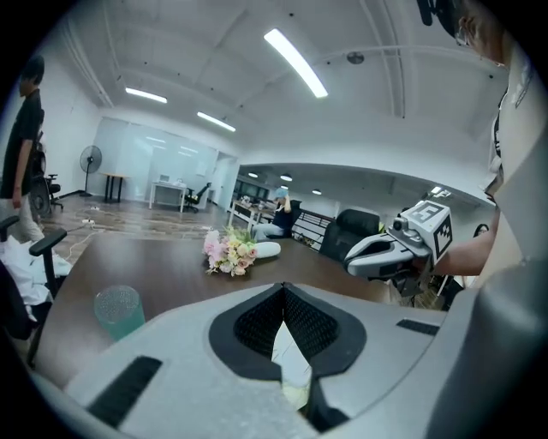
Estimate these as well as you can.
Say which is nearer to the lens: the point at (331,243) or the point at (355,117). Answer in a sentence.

Checking the point at (331,243) against the point at (355,117), the one with less depth is the point at (331,243).

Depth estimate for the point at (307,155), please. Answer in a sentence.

The point at (307,155) lies at roughly 3.06 meters from the camera.

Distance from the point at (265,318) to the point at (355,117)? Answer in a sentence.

Measured in 3D, the distance from the point at (355,117) to the point at (265,318) is 3.61 meters.

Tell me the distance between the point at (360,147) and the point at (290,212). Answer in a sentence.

distance from the point at (360,147) to the point at (290,212) is roughly 2.00 meters

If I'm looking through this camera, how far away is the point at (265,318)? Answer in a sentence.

Relative to the camera, the point at (265,318) sits at a depth of 0.07 meters.

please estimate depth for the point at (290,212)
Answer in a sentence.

Relative to the camera, the point at (290,212) sits at a depth of 2.37 meters.

